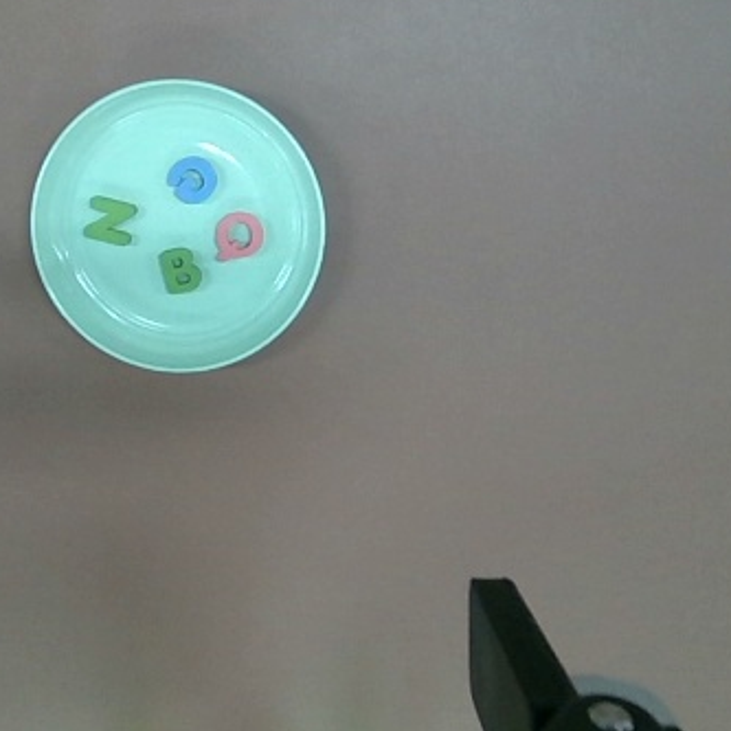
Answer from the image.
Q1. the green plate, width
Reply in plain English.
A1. Just about 7.8 inches.

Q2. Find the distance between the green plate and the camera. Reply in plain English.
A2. Estimated at 23.2 inches.

